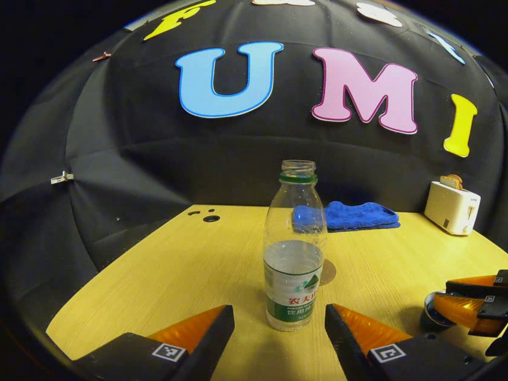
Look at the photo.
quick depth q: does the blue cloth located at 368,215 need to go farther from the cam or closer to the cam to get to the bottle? Closer.
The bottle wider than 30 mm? Yes.
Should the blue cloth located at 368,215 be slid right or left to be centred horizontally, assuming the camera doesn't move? Left.
